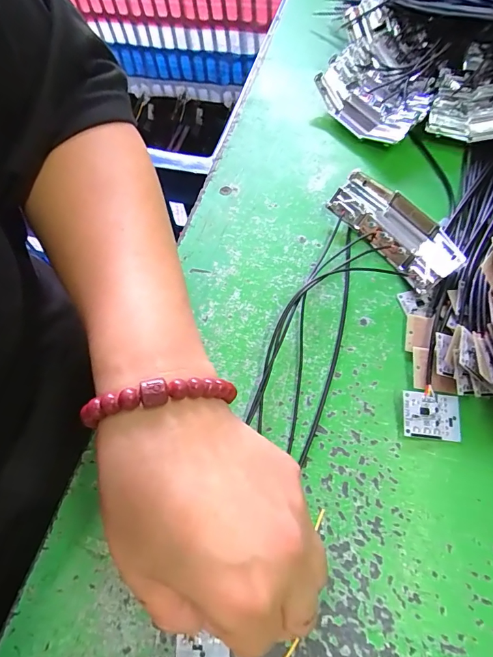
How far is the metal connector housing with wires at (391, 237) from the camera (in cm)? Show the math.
Edges: (345, 181), (447, 276)
Actual size ≈ 9.6 cm
Size in the image = √((447 - 345)² + (276 - 181)²) = 139 px
Focal length ≈ 390 px
Distance = focal length · actual size / size in the image = 390 · 9.6 / 139 = 26.9 cm
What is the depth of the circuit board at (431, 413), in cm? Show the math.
Edges: (403, 416), (459, 416)
Actual size ≈ 3.2 cm
Size in the image = 459 - 403 = 56 px
Distance = focal length · actual size / size in the image = 390 · 3.2 / 56 = 22.3 cm
